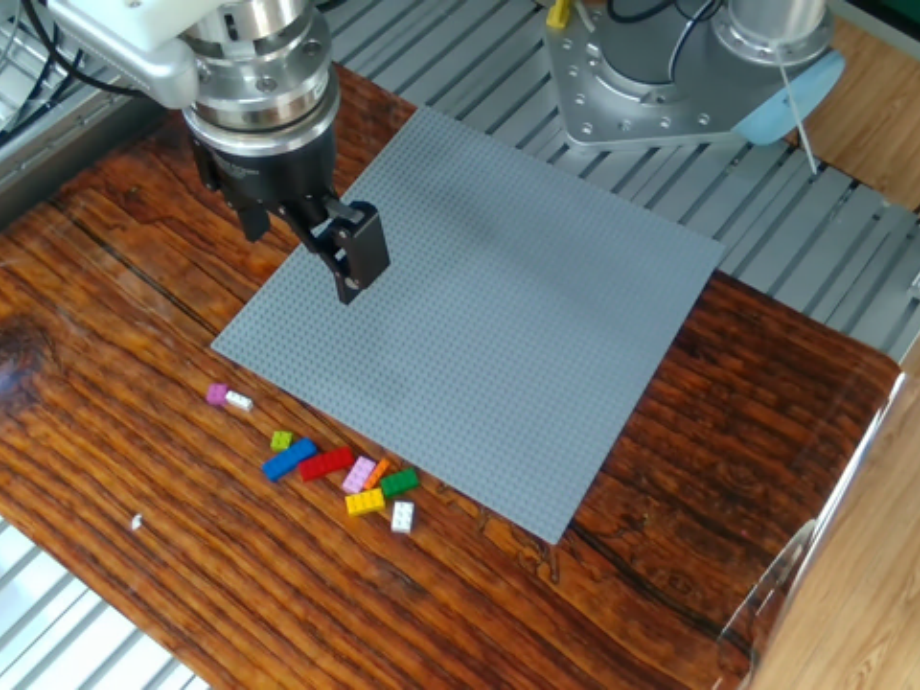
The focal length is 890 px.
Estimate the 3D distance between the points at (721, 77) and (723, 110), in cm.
3.9
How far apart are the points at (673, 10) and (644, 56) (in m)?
0.064
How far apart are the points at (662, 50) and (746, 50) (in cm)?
11.5
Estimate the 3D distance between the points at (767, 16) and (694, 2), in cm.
12.0
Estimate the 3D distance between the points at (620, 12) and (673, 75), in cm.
8.9
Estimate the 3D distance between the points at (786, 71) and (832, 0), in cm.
7.4
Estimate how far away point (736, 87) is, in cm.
86.9
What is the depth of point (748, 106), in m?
0.875
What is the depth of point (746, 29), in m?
0.819
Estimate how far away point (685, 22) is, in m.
0.897
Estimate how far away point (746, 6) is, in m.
0.801
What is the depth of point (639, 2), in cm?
91.2
